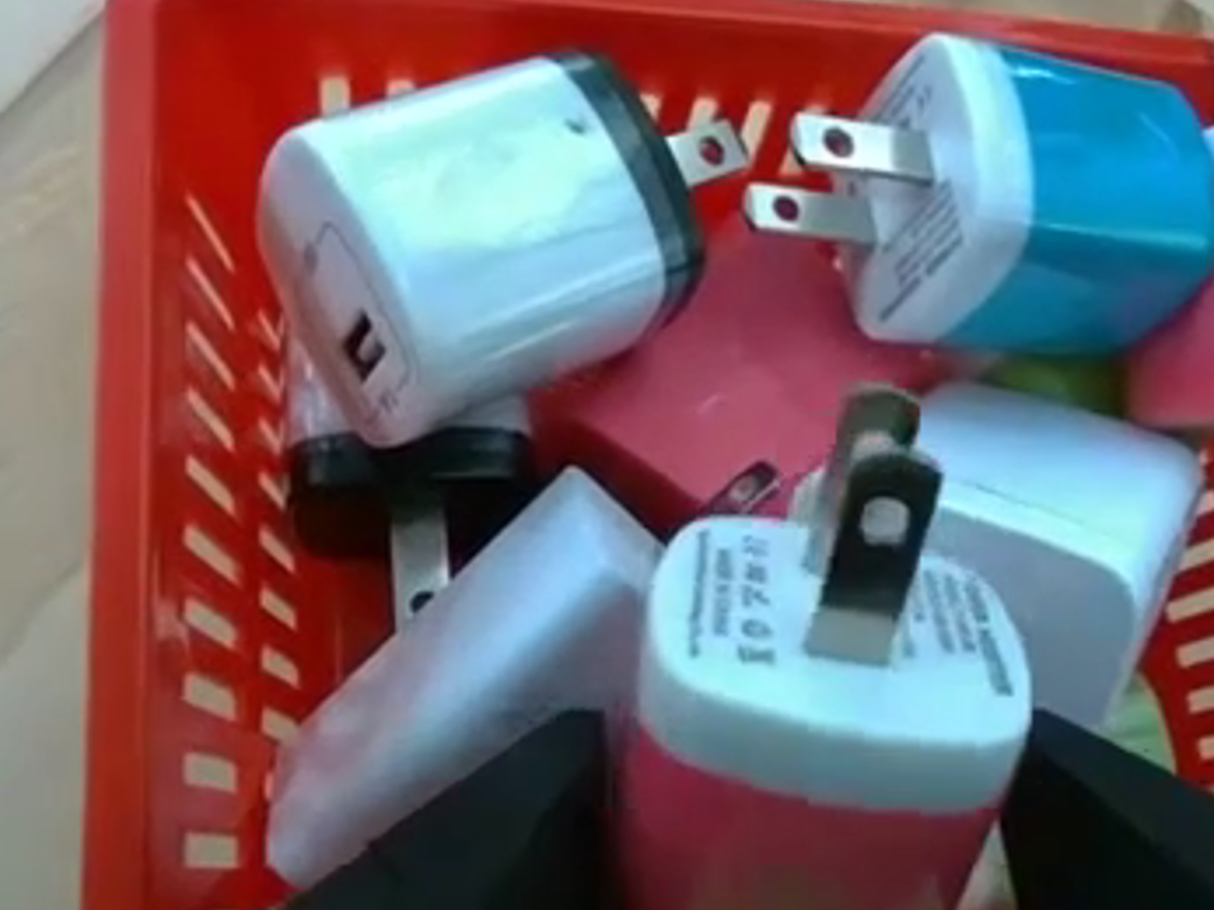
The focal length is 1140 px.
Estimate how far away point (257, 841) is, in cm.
10.5
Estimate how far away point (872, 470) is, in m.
0.077
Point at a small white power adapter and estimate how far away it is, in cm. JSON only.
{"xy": [481, 232], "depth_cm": 9.9}
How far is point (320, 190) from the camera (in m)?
0.098
